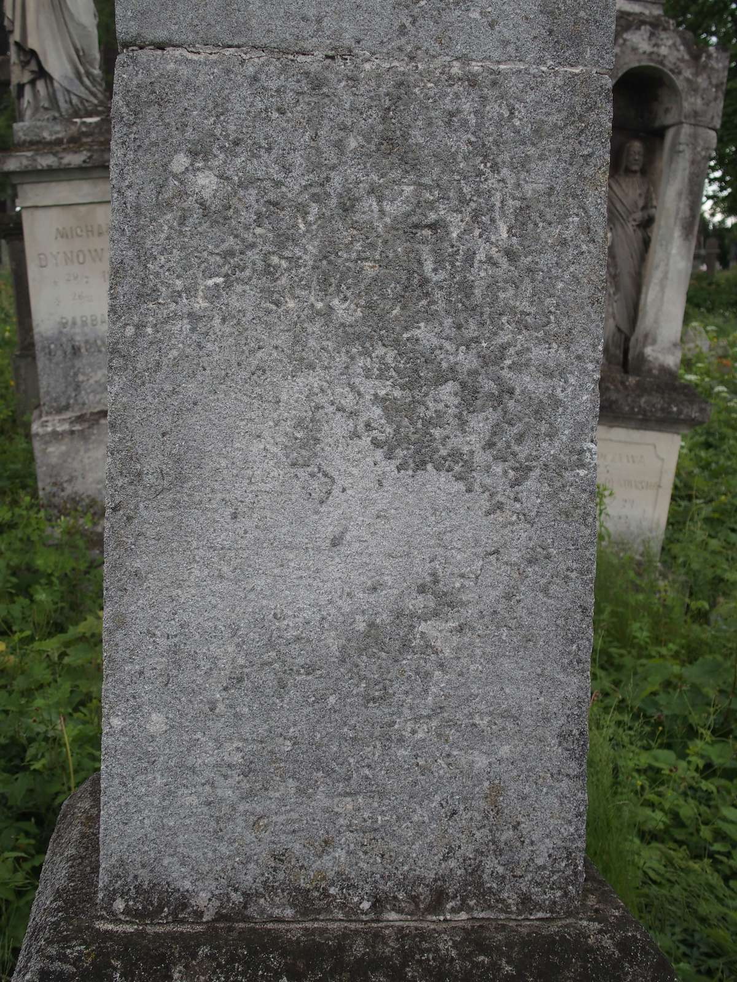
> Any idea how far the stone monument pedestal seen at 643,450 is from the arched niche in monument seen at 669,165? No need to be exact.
1.0 m
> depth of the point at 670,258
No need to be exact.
4.9 m
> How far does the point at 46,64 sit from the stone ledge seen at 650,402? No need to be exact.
2.5 m
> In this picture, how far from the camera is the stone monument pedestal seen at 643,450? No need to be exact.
4.9 m
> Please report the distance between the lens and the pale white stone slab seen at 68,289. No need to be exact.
5.0 m
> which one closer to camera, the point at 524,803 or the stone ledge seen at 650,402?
the point at 524,803
